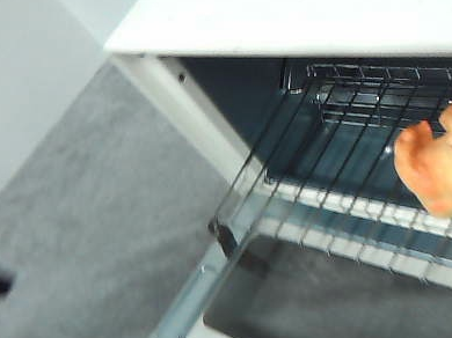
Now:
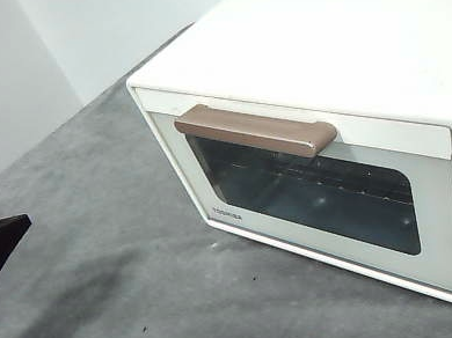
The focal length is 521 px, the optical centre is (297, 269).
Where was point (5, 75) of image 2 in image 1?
[25, 41]
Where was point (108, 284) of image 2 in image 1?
[152, 284]
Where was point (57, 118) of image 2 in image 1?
[88, 78]
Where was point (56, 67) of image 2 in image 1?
[75, 21]
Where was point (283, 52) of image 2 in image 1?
out of view
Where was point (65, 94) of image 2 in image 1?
[91, 49]
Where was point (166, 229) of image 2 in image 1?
[203, 210]
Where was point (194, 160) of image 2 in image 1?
[215, 131]
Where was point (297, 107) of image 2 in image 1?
[336, 51]
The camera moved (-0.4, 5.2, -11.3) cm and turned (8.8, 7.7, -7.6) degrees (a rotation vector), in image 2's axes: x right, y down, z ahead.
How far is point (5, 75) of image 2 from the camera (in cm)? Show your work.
Match in image 1: (25, 41)
Lens distortion: small
With the camera's turn undone = (25, 41) rotated by (-8.8, -7.7, 7.6) degrees = (-22, 79)
Disparity in x = -22 - 5 = -27 px
Pixels from centre = -22 - 297 = -319 px
Depth = (focal length * move right - pixels from centre * move ahead) / disparity = (521 * (-0.4) - (-319) * (-11.3)) / (-27) = (-208.4 - 3604.7) / (-27) = -3813.1 / (-27) = 141.2 cm
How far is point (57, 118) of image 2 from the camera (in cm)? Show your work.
Match in image 1: (88, 78)
Lens distortion: small
With the camera's turn undone = (88, 78) rotated by (-8.8, -7.7, 7.6) degrees = (37, 125)
Disparity in x = 37 - 57 = -20 px
Pixels from centre = 37 - 297 = -260 px
Depth = (focal length * move right - pixels from centre * move ahead) / disparity = (521 * (-0.4) - (-260) * (-11.3)) / (-20) = (-208.4 - 2938) / (-20) = -3146.4 / (-20) = 157.3 cm
